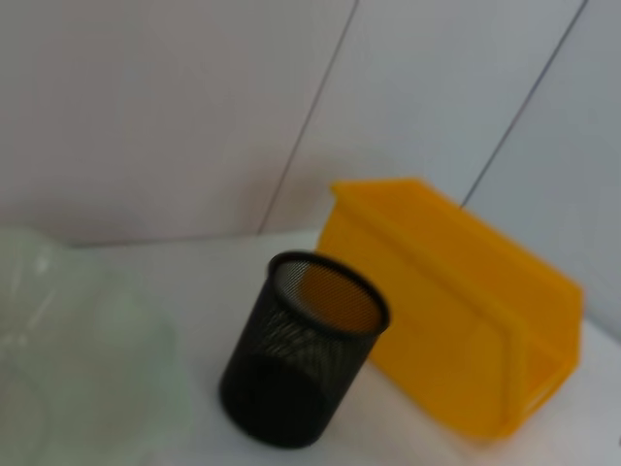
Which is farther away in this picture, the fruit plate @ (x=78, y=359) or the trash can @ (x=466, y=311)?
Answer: The trash can
